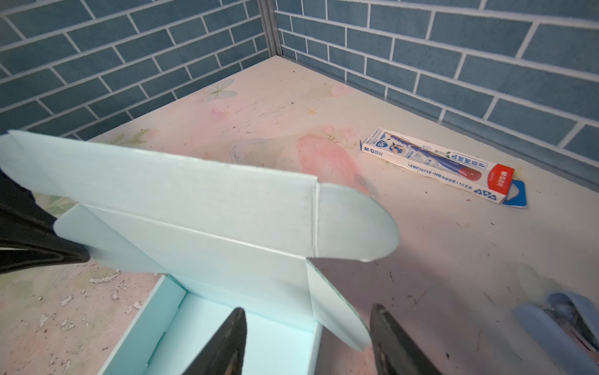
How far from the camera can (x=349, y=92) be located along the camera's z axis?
1.507 feet

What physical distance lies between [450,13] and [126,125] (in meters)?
0.684

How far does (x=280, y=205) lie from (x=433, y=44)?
0.408 meters

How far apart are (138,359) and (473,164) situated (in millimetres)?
412

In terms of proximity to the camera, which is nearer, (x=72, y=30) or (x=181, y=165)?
(x=181, y=165)

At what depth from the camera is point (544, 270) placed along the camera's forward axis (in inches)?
8.07

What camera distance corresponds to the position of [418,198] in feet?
0.899

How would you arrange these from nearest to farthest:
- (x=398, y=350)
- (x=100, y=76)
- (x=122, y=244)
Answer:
1. (x=398, y=350)
2. (x=122, y=244)
3. (x=100, y=76)

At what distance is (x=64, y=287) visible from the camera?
269mm

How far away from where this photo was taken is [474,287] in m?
0.205

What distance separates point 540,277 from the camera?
7.94 inches

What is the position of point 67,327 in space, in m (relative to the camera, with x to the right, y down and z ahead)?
(-0.268, 0.137, 0.238)

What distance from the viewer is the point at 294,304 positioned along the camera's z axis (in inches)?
5.83

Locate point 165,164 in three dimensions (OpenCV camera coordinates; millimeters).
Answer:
(-54, -11, 81)

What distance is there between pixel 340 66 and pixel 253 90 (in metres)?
0.225

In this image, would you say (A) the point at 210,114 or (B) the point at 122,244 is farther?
(A) the point at 210,114

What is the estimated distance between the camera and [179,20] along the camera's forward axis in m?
0.534

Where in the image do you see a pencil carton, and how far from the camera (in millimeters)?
[434,162], 286 millimeters
